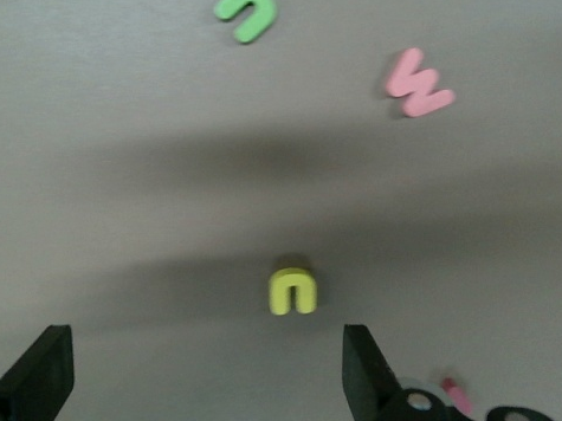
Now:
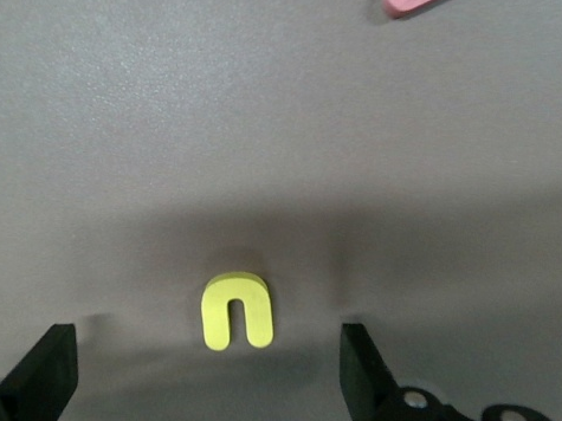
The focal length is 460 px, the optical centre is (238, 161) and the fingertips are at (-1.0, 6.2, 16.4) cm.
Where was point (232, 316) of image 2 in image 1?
[292, 295]
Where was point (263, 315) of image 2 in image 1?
[311, 295]
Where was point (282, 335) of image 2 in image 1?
[319, 306]
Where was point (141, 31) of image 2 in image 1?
[235, 109]
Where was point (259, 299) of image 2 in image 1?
[309, 286]
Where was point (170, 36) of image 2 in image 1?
[258, 115]
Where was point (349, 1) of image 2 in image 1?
[378, 104]
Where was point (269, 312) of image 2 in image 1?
[315, 294]
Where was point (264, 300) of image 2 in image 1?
[312, 287]
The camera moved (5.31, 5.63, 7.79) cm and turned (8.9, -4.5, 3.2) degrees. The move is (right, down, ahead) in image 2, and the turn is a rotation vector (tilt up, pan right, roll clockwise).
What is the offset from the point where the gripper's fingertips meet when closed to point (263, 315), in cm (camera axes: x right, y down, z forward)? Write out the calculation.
Match in image 1: (311, 295)
Lens distortion: small
Without the rotation = (311, 295) rotated by (-8.9, 4.5, -3.2) degrees = (364, 374)
Parallax in x = 364 - 263 = 101 px
Pixels from centre = 364 - 238 = 126 px
Depth = (focal length * move right - pixels from centre * move ahead) / parallax = (460 * 5.31 - 126 * 7.79) / 101 = (2442.6 - 981.54) / 101 = 1461.06 / 101 = 14.5 cm
Right of the camera = (x - centre x) * depth / focal length = (263 - 238) * 14.5 / 460 = 0.8 cm
Down from the camera = (y - centre y) * depth / focal length = (315 - 161) * 14.5 / 460 = 4.9 cm
Offset = (right, down, depth) - fingertips = (0.8, 4.9, 14.5) - (-1.0, 6.2, 16.4) = (1.8, -1.3, -1.9) cm
Between the fingers? maybe
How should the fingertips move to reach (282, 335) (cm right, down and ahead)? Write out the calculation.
Match in image 1: (319, 306)
Lens distortion: small
Without the rotation = (319, 306) rotated by (-8.9, 4.5, -3.2) degrees = (374, 387)
Parallax in x = 374 - 282 = 92 px
Pixels from centre = 374 - 238 = 136 px
Depth = (focal length * move right - pixels from centre * move ahead) / parallax = (460 * 5.31 - 136 * 7.79) / 92 = (2442.6 - 1059.44) / 92 = 1383.16 / 92 = 15.0 cm
Right of the camera = (x - centre x) * depth / focal length = (282 - 238) * 15.0 / 460 = 1.4 cm
Down from the camera = (y - centre y) * depth / focal length = (335 - 161) * 15.0 / 460 = 5.7 cm
Offset = (right, down, depth) - fingertips = (1.4, 5.7, 15.0) - (-1.0, 6.2, 16.4) = (2.4, -0.5, -1.4) cm
Between the fingers? maybe
